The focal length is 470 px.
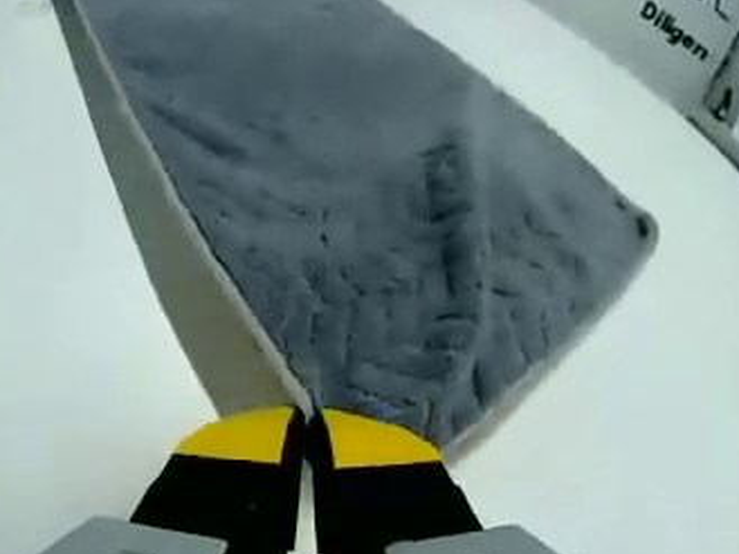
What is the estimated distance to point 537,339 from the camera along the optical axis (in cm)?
18.4

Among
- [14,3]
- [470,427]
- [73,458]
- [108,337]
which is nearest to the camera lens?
[73,458]

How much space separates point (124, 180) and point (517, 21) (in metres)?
0.75

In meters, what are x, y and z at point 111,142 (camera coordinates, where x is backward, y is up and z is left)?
(-0.167, 0.052, 0.104)

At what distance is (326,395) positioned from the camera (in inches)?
5.39

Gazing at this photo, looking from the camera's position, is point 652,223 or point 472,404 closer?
point 472,404

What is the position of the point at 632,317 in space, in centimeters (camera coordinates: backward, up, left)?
(-23.7, -2.8, -14.6)

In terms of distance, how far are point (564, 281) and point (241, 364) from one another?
15.7 centimetres

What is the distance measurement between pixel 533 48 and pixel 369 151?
1.629 ft

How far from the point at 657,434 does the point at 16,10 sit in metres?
0.44

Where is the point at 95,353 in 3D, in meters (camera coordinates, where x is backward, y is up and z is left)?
(-0.118, -0.024, 0.076)

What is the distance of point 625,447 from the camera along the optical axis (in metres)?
0.17

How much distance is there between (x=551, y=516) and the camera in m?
0.14

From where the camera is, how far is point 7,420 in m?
0.09

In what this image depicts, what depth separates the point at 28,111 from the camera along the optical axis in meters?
0.16

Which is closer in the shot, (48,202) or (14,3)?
(48,202)

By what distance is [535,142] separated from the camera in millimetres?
334

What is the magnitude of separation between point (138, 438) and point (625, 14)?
2.85 meters

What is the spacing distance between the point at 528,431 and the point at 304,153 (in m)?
0.15

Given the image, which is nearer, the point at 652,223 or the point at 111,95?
the point at 111,95

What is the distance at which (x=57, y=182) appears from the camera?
0.15 metres

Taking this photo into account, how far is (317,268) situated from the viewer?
0.540 ft

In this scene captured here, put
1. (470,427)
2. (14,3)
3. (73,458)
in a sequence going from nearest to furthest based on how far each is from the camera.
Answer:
(73,458) < (470,427) < (14,3)
